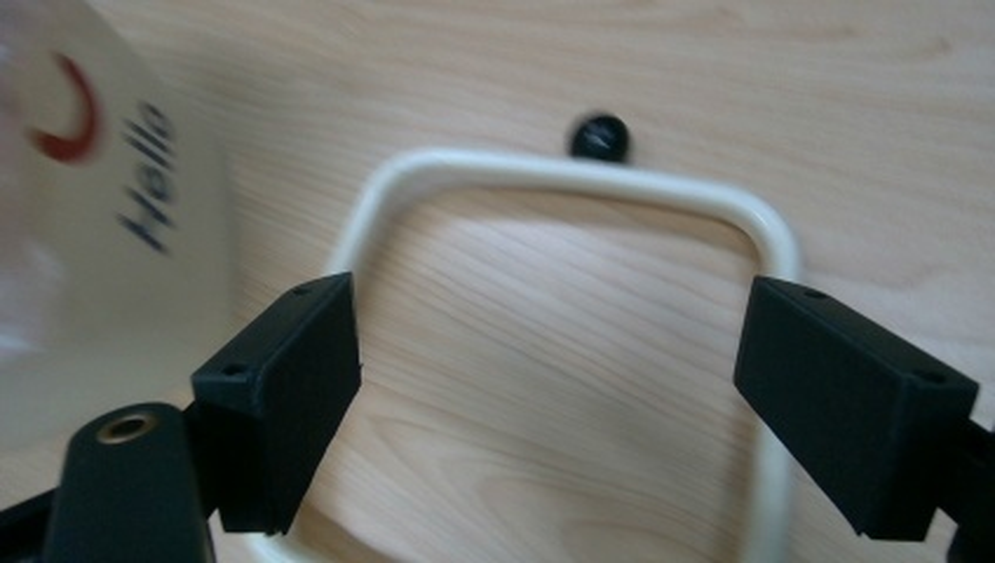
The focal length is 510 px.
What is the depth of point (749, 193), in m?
0.191
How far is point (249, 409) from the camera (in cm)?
6.4
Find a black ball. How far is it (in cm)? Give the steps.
Location: (599, 144)
Edges: (576, 133), (627, 140)
Apparent size = √((627 − 576)² + (140 − 133)²) = 51 px
Actual size ≈ 1.9 cm
Distance from the camera = focal length × actual size / apparent size = 510 × 1.9 / 51 = 19.0 cm
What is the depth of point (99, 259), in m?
0.155
